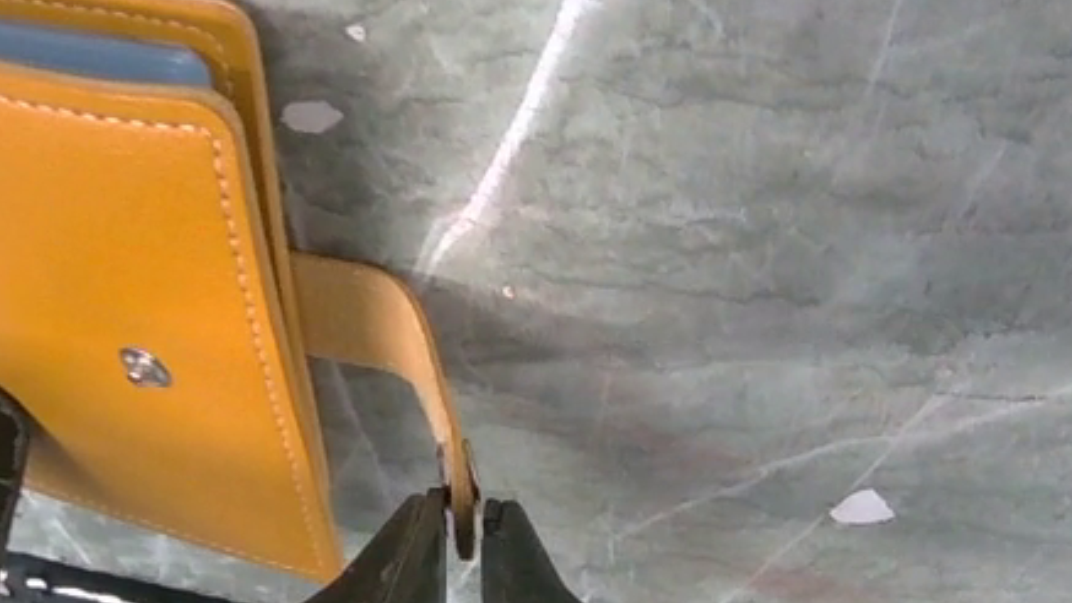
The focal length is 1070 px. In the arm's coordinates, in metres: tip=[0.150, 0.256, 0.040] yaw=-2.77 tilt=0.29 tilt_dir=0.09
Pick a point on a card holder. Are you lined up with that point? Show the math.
Card holder: at (57, 192)
Where the gripper would land: (517, 363)
Gap right in the image ≈ -0.056 m
Gap up in the image ≈ 0.038 m
Image right, in the arm's axes = (cos(yaw), sin(yaw)) = (cos(-2.77), sin(-2.77)) = (-0.932, -0.363)
Image up, in the arm's axes = (-sin(yaw), cos(yaw)) = (0.363, -0.932)
Move = gap right × image right + gap up × image up = -0.056 × (-0.932, -0.363) + 0.038 × (0.363, -0.932) = (0.066, -0.015) m
New position = tip + move = (0.150, 0.256) + (0.066, -0.015) = (0.216, 0.241) m
Length of the move = √(0.066² + (-0.015)²) = 0.068 m
Lined up (within 0.02 m)? 0.068 ≥ 0.02, so no
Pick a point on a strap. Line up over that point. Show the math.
Strap: at (361, 310)
Where the gripper would land: (517, 363)
Gap right in the image ≈ -0.025 m
Gap up in the image ≈ 0.008 m
Image right, in the arm's axes = (cos(yaw), sin(yaw)) = (cos(-2.77), sin(-2.77)) = (-0.932, -0.363)
Image up, in the arm's axes = (-sin(yaw), cos(yaw)) = (0.363, -0.932)
Move = gap right × image right + gap up × image up = -0.025 × (-0.932, -0.363) + 0.008 × (0.363, -0.932) = (0.026, 0.002) m
New position = tip + move = (0.150, 0.256) + (0.026, 0.002) = (0.176, 0.258) m
Length of the move = √(0.026² + 0.002²) = 0.026 m
Already lined up (within 0.02 m)? 0.026 ≥ 0.02, so no
